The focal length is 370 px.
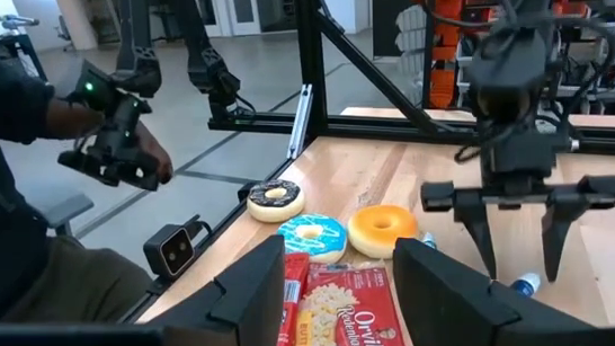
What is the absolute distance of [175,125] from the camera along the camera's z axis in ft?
11.187

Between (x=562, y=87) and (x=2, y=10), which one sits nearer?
(x=562, y=87)

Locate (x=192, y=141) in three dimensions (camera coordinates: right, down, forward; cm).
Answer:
(-95.8, -25.9, 301.1)

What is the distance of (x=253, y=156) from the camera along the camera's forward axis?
8.647 feet

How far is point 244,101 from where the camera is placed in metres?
0.853

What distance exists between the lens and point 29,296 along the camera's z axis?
0.553 meters

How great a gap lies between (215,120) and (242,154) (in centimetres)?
184.9

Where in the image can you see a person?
(8, 174)

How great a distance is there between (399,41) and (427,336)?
2.859 metres

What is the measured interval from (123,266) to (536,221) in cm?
72.1

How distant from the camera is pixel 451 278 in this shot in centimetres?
7.5

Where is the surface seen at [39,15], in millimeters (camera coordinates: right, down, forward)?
(-3557, -2093, 4818)

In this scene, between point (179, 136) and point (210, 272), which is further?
point (179, 136)

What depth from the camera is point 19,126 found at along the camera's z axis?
22.63 inches

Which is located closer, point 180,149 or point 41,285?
point 41,285

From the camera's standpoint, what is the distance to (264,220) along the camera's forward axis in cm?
49.0

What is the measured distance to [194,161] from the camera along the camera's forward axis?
104.47 inches

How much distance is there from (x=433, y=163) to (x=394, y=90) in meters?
0.151
